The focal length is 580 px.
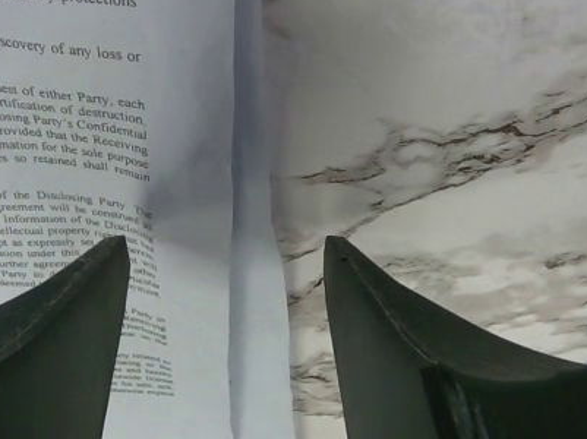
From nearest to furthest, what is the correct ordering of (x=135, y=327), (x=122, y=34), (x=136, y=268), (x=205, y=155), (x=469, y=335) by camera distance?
(x=469, y=335), (x=122, y=34), (x=205, y=155), (x=136, y=268), (x=135, y=327)

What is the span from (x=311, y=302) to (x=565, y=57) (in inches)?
3.95

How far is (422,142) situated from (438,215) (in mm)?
25

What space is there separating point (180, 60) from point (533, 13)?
0.077 meters

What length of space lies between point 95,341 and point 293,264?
7.2 centimetres

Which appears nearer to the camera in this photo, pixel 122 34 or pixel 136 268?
pixel 122 34

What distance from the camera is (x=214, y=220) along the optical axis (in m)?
0.162

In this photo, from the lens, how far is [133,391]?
22.4 centimetres

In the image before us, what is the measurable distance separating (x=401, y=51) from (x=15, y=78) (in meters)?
0.091

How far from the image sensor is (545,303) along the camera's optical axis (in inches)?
7.22

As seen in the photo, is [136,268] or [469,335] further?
[136,268]

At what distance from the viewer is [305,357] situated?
206 millimetres

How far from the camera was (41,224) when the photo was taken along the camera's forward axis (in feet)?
0.543

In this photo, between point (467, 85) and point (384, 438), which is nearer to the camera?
point (384, 438)

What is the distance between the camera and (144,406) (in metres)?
0.230

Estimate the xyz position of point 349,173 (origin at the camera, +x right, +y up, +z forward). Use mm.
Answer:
(14, 12, 150)

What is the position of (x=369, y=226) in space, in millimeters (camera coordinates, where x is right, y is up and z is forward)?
(21, -2, 163)

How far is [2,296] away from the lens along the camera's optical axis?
0.605ft

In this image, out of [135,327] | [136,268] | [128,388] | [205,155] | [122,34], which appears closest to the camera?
[122,34]

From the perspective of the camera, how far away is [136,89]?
0.133 m

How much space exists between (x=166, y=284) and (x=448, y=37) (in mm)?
110

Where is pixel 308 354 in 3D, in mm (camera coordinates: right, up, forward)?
(5, -47, 205)

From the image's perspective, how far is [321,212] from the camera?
16.0 cm
